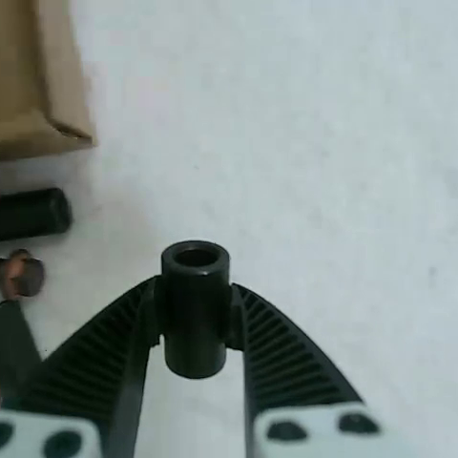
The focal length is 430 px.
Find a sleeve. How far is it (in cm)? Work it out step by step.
Pixel: (195, 334)
Opposite edges: (195, 240), (200, 378)
Apparent size = sqrt((200 - 195)^2 + (378 - 240)^2) = 138 px
Actual size: about 4.1 cm
Depth = focal length * actual size / apparent size = 430 * 4.1 / 138 = 12.8 cm
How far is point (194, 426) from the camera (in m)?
0.179
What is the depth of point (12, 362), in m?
0.169
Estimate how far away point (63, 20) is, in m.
0.153
